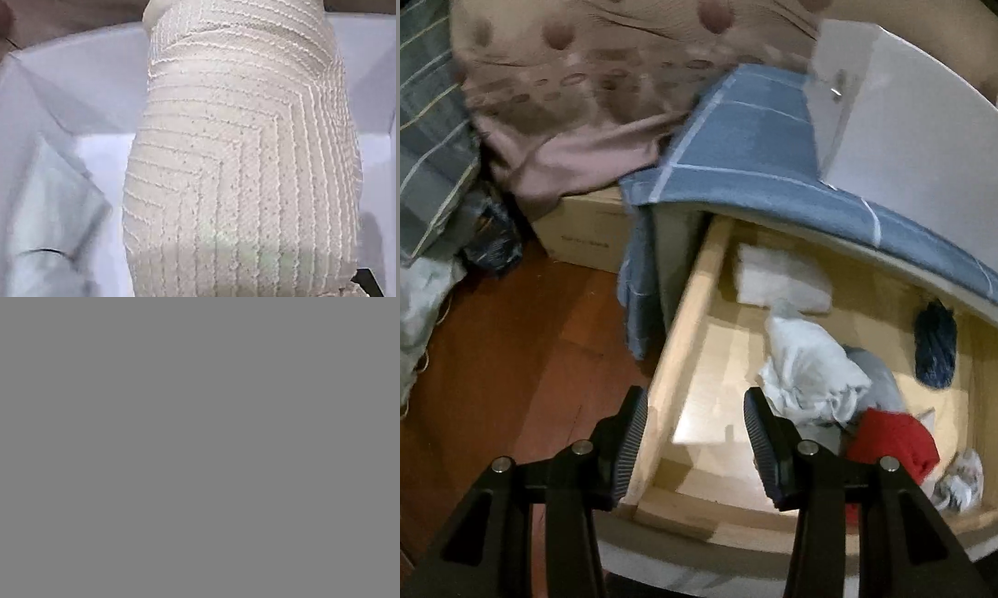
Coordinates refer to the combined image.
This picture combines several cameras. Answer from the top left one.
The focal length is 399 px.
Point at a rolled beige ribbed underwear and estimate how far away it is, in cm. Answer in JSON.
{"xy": [242, 189], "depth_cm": 8.0}
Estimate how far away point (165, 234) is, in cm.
7.9
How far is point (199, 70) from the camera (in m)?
0.09
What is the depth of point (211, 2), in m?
0.09
